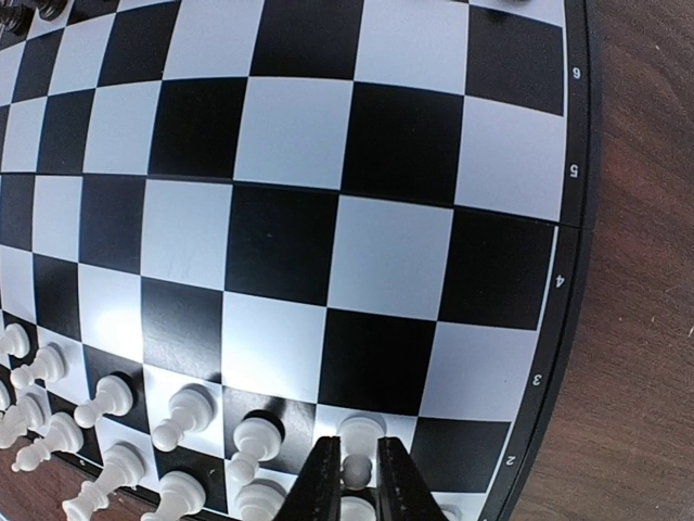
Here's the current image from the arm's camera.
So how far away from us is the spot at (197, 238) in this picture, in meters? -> 0.104 meters
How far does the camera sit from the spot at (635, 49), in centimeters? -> 9.9 centimeters
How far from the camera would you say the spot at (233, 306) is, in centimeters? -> 10.6 centimeters
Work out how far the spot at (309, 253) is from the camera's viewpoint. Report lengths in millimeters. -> 102 millimeters
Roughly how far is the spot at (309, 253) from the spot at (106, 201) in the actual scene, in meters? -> 0.075 meters
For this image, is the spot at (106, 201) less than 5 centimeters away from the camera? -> No
